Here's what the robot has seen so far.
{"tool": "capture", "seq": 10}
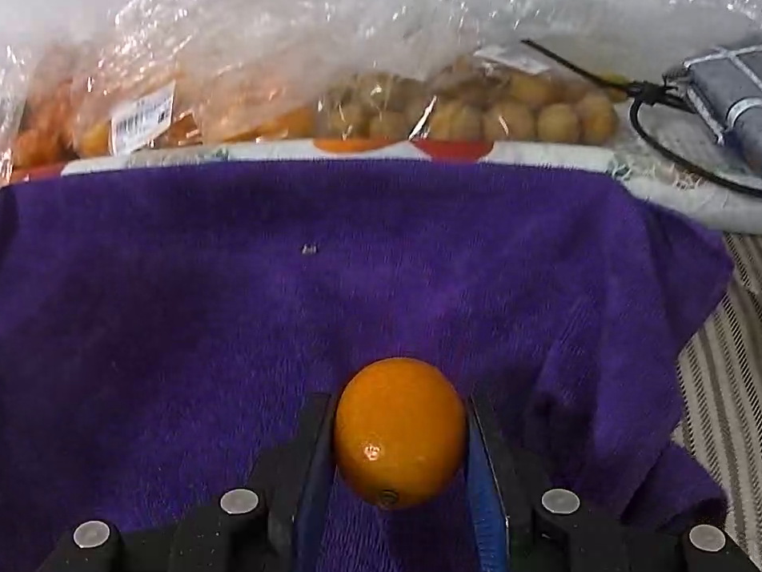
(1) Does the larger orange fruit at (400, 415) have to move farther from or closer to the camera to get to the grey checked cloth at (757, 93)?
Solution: farther
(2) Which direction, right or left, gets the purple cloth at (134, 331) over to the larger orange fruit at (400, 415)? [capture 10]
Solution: right
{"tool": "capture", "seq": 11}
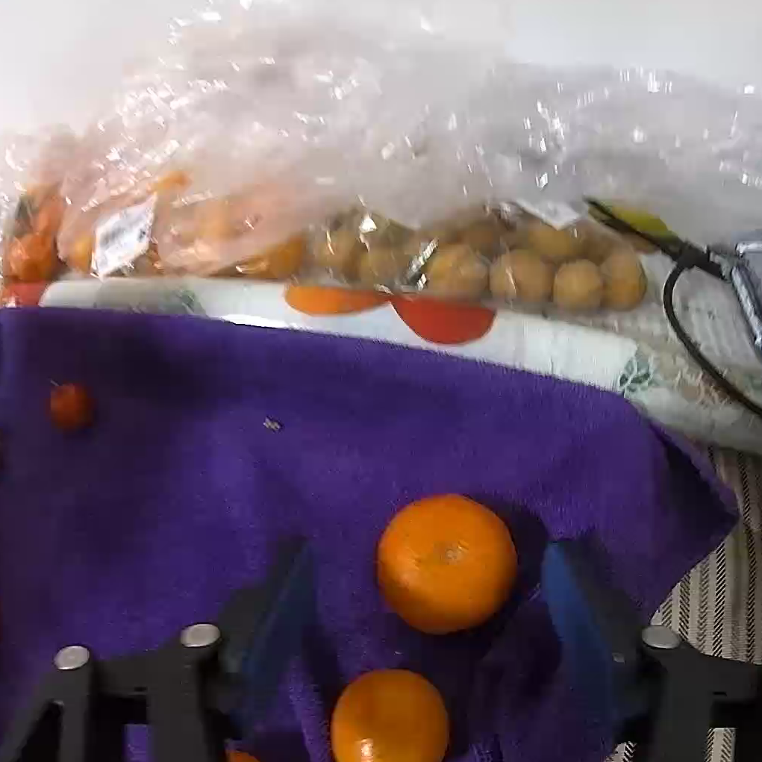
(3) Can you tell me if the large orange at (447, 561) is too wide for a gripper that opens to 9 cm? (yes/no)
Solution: no
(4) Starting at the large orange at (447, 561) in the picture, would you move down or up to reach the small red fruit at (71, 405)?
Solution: up
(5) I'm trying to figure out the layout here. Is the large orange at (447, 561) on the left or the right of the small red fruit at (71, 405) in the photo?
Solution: right
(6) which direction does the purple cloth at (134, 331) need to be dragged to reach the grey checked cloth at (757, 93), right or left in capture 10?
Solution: right
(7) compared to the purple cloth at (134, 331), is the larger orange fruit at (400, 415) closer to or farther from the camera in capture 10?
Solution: closer
